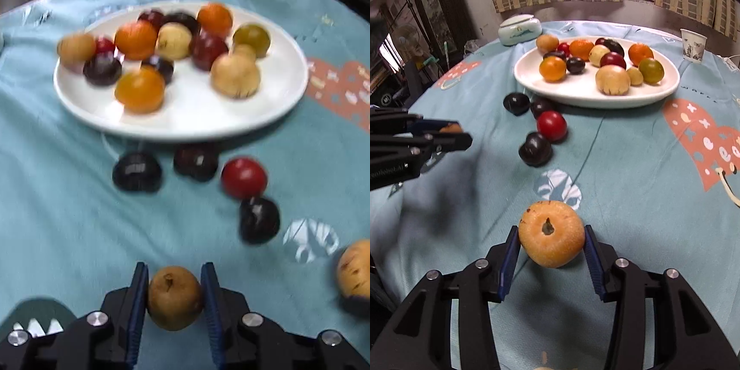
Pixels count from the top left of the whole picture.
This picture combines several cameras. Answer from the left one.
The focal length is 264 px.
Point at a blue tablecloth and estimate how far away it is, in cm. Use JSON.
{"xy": [10, 204], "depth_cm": 19.4}
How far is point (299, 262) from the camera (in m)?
0.164
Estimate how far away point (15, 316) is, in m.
0.151
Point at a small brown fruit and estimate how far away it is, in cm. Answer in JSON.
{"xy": [174, 298], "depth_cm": 10.4}
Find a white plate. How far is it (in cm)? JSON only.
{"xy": [198, 114], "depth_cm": 21.7}
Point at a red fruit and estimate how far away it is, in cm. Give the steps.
Position in the image: (244, 177)
Endpoints: (221, 181), (267, 173)
Apparent span = sqrt((267 - 221)**2 + (181 - 173)**2) = 47 px
True span ~ 3.2 cm
Depth = focal length * true span / apparent span = 264 * 3.2 / 47 = 18.0 cm
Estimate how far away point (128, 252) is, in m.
0.174
